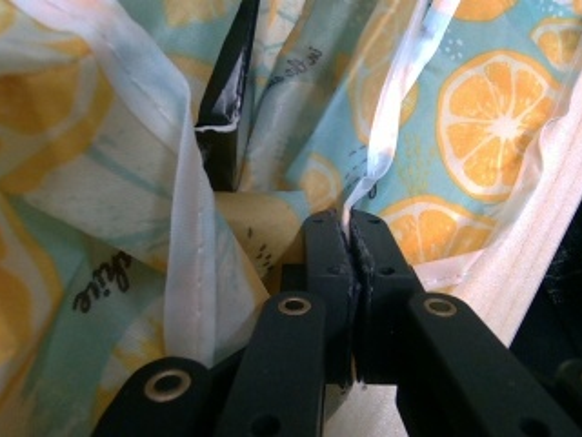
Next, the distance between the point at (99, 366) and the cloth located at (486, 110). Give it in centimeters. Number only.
11.7
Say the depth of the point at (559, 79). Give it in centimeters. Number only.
13.3
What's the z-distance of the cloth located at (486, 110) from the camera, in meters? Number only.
0.111
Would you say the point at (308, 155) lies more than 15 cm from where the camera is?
No.
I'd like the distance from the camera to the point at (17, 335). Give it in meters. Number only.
0.076
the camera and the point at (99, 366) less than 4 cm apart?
No.
